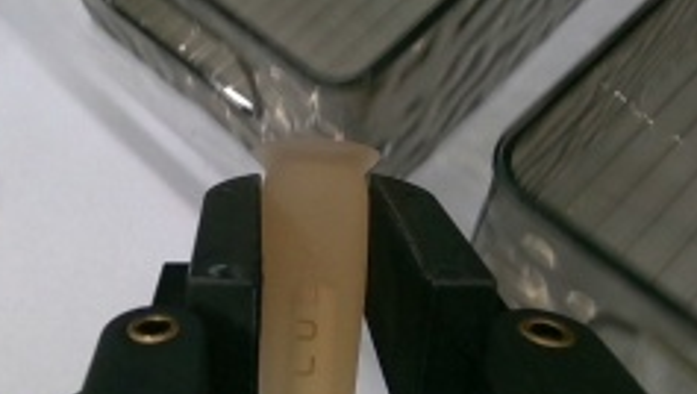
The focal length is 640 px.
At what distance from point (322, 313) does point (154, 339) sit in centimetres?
2.8

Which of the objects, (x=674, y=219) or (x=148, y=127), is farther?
(x=148, y=127)

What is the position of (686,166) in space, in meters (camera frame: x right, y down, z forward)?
(0.101, -0.010, 0.211)

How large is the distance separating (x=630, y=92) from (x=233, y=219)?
0.575 ft

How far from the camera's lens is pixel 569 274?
0.133m

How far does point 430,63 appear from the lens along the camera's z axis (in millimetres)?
166

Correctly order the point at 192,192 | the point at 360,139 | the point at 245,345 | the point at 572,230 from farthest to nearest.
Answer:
the point at 192,192
the point at 360,139
the point at 572,230
the point at 245,345

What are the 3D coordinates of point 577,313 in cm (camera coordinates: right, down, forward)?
(4.8, 2.4, 14.4)

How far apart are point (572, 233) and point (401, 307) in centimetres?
5.2

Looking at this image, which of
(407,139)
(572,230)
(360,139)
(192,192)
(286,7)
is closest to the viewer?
(572,230)

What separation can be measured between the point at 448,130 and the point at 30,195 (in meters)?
0.148

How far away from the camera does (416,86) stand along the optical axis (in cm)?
16.8

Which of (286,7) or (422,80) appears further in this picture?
(286,7)

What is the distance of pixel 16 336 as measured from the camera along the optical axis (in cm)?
19.4

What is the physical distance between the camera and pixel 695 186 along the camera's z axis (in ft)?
0.681

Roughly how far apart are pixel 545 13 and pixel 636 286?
0.408 feet

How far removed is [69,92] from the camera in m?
0.237

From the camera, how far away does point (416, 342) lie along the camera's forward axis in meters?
0.077

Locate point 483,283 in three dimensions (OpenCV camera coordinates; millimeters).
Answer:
(15, 10, 74)

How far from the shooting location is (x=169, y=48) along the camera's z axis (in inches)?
8.03

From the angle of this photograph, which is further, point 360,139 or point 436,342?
point 360,139

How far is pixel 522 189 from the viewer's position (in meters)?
0.126
